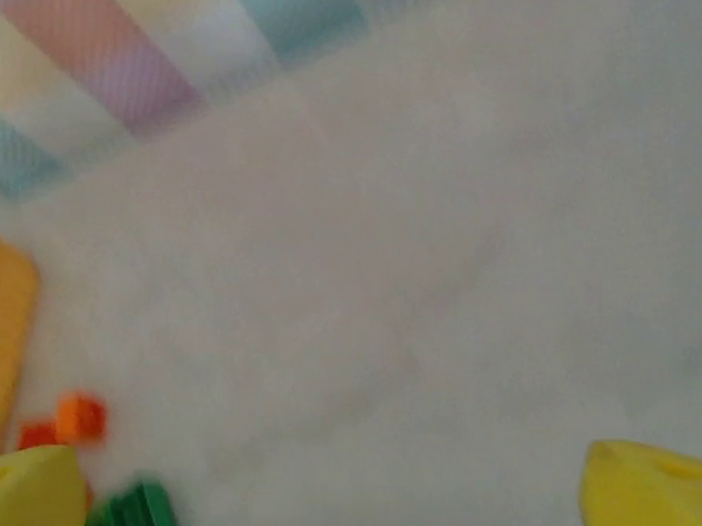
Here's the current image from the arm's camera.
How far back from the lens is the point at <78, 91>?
Its depth is about 56.1 centimeters.
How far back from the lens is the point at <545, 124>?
Its depth is about 41.9 centimeters.
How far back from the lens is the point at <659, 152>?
Its depth is about 37.9 centimeters.
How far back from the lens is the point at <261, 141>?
Its depth is about 52.2 centimeters.
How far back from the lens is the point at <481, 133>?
Its depth is about 43.6 centimeters.
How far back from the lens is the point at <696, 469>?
Its depth is about 8.2 centimeters.
